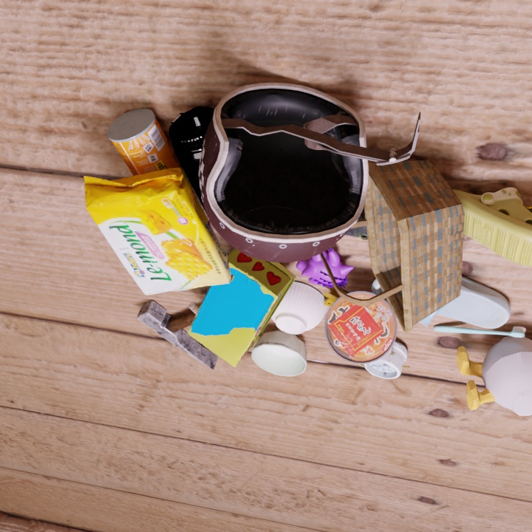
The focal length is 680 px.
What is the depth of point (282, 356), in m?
1.369
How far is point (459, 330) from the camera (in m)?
1.213
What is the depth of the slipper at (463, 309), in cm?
115.9
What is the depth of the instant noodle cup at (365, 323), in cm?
120.6
